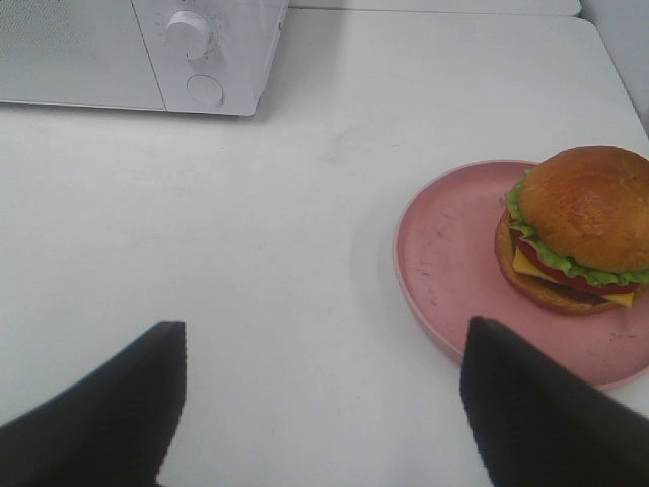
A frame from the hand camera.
the burger at (x=579, y=228) left-right offset relative to the gripper ... 16.8 centimetres right.
the burger at (x=579, y=228) ahead of fingertips along the gripper's pointing direction ... 20.0 centimetres.
